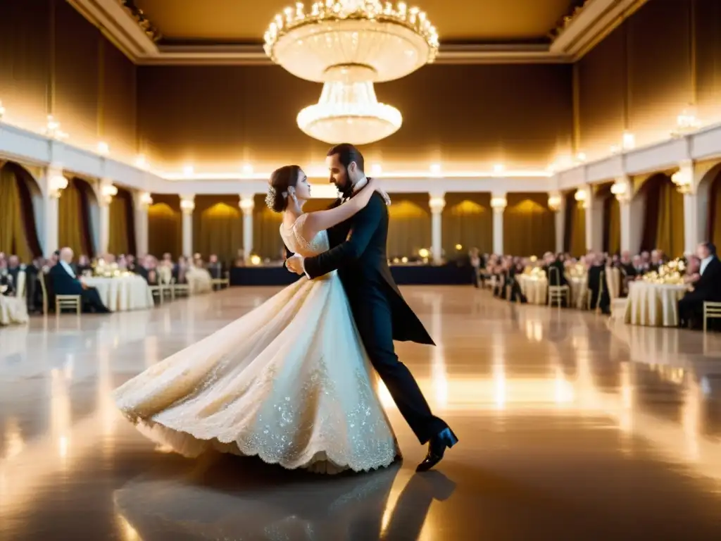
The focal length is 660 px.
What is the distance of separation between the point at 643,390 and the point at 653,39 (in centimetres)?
1343

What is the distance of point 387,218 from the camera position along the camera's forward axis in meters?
3.15

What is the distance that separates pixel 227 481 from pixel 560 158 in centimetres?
2036

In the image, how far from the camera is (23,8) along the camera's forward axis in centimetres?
1371

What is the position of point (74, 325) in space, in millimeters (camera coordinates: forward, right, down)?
(9742, -4184, 800)

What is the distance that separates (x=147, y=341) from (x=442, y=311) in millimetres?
5595

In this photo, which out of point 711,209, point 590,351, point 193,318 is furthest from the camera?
point 711,209

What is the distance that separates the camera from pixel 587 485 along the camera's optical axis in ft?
9.21

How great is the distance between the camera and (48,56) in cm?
1472

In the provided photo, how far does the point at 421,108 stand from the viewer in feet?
72.0

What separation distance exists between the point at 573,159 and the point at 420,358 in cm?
1654

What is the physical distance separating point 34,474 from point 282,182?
1716 millimetres

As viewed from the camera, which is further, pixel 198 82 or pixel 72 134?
pixel 198 82

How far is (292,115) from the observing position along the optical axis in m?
21.9

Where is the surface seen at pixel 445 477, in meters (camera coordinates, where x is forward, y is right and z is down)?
(2.93, 0.37, 0.91)

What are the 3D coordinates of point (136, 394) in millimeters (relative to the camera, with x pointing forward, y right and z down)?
(3105, -1048, 581)

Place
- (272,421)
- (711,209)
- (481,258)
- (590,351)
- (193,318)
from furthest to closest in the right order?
1. (481,258)
2. (711,209)
3. (193,318)
4. (590,351)
5. (272,421)

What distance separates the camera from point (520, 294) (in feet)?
46.8

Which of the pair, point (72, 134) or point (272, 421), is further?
point (72, 134)

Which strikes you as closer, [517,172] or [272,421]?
[272,421]

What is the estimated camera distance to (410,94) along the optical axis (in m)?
21.9

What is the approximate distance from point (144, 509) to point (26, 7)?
47.0 feet

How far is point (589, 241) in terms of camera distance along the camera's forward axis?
62.6 feet
